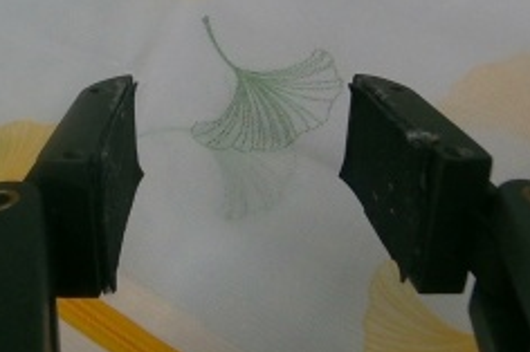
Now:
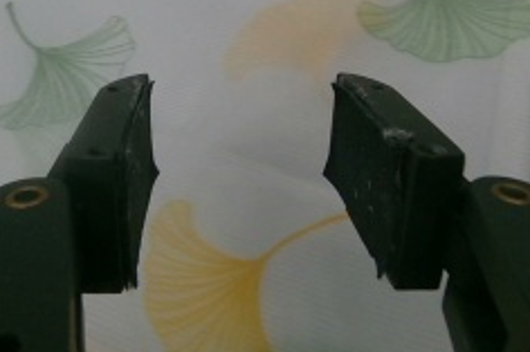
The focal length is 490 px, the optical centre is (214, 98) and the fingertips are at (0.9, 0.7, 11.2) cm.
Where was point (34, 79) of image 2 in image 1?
[235, 101]
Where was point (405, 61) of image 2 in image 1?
out of view
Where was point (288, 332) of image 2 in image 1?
out of view
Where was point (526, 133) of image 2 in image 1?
out of view
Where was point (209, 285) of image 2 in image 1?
out of view
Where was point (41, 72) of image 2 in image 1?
[242, 95]
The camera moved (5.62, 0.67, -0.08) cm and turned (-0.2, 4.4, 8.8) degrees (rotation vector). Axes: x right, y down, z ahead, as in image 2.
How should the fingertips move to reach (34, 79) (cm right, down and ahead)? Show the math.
Match in image 1: (235, 101)
Lens distortion: small
Corrected for the turn = (235, 101) rotated by (0.2, -4.4, -8.8) degrees = (198, 99)
Parallax in x = 198 − 34 = 164 px
Pixels from centre = 198 − 214 = -16 px
Depth = (focal length × move right − pixels from centre × move ahead) / parallax = (490 × 5.62 − (-16) × (-0.08)) / 164 = (2753.8 − 1.28) / 164 = 2752.52 / 164 = 16.8 cm
Right of the camera = (x − centre x) × depth / focal length = (34 − 214) × 16.8 / 490 = -6.2 cm
Down from the camera = (y − centre y) × depth / focal length = (79 − 98) × 16.8 / 490 = -0.7 cm
Offset = (right, down, depth) − fingertips = (-6.2, -0.7, 16.8) − (0.9, 0.7, 11.2) = (-7.1, -1.4, 5.6) cm
Would closing now pinch that exact spot? no
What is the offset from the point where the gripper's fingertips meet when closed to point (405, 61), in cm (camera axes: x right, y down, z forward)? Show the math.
Match in image 1: out of view, so can't triangulate
Depth by eye ≈ 14.9 cm
Right of the camera = (x − centre x) × depth / focal length = (405 − 214) × 14.9 / 490 = 5.8 cm
Down from the camera = (y − centre y) × depth / focal length = (61 − 98) × 14.9 / 490 = -1.1 cm
Offset = (right, down, depth) − fingertips = (5.8, -1.1, 14.9) − (0.9, 0.7, 11.2) = (4.9, -1.8, 3.7) cm
Would closing now pinch that exact spot? no
